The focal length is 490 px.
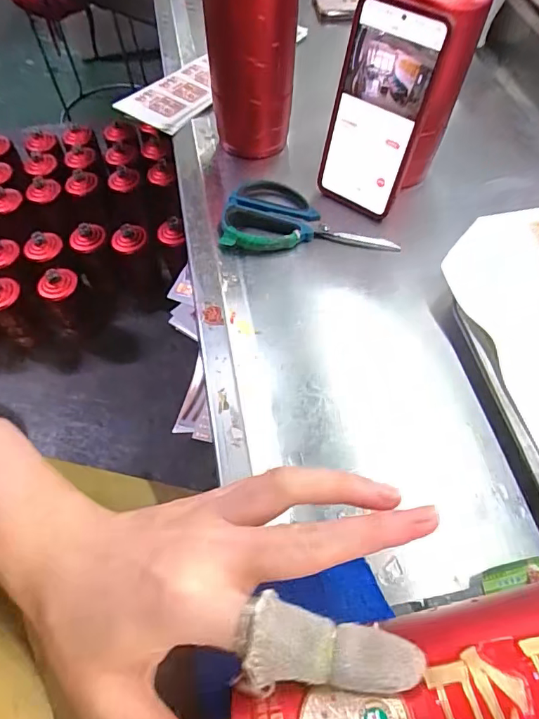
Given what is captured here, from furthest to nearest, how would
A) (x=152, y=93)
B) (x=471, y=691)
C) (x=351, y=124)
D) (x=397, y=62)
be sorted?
(x=152, y=93) → (x=351, y=124) → (x=397, y=62) → (x=471, y=691)

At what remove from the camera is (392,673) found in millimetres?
171

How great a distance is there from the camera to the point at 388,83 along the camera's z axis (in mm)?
404

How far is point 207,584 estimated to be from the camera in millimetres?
196

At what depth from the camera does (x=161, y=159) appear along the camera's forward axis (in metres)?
1.144

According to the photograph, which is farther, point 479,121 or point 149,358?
point 149,358

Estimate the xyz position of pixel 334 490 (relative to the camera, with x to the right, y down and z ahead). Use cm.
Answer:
(2.8, 5.7, 21.5)

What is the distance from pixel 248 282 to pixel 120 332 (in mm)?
771

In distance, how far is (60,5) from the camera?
139.1cm

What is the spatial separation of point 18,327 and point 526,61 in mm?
1023

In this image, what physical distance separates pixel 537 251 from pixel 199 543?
37.5cm

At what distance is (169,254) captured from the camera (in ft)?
3.835

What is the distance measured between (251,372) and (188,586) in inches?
8.08

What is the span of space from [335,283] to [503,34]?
22.42 inches

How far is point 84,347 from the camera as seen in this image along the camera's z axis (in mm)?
1102

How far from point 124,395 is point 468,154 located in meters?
0.807

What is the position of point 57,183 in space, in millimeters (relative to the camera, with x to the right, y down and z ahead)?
(-498, -415, 1148)

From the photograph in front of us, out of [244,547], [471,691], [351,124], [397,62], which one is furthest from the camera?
[351,124]

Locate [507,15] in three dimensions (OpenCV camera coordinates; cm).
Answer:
(34.5, -49.8, 70.1)

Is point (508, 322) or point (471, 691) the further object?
point (508, 322)

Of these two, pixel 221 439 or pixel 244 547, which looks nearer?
pixel 244 547

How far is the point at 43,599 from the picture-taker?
0.219 meters

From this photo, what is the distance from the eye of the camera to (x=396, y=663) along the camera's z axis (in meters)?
0.174
